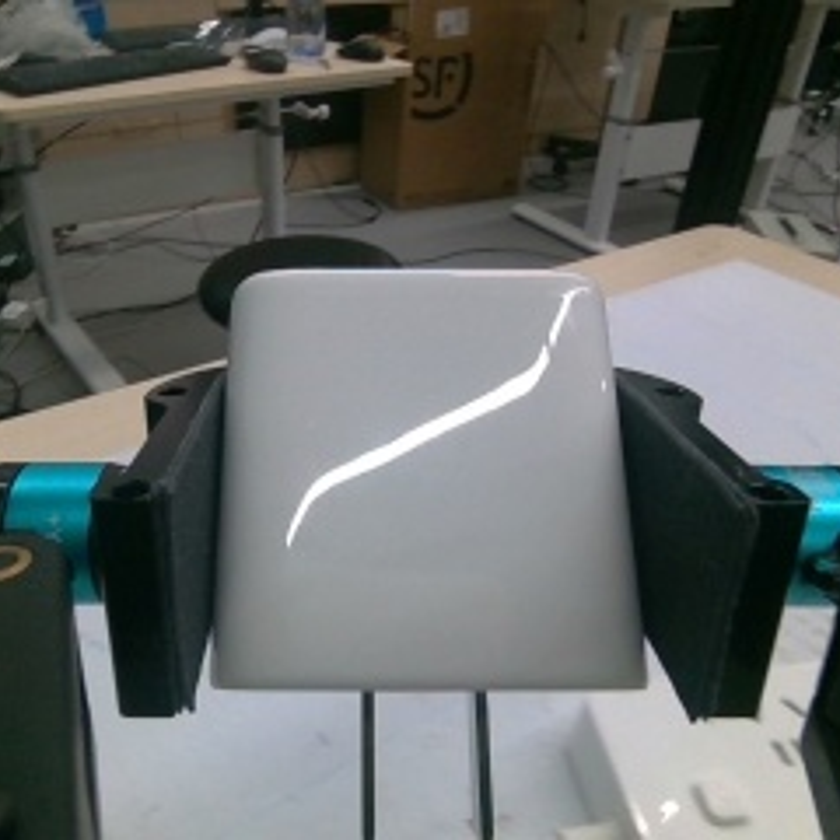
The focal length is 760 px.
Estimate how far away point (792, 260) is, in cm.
68.0
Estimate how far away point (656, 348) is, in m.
0.499
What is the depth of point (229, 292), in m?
1.110
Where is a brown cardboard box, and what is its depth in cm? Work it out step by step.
Pixel: (442, 120)
Opposite edges: (365, 96), (526, 106)
Size in the image = √((526 − 365)² + (106 − 96)²) = 161 px
Physical size ≈ 57.6 cm
Distance = focal length × physical size / size in the image = 760 × 57.6 / 161 = 271.9 cm
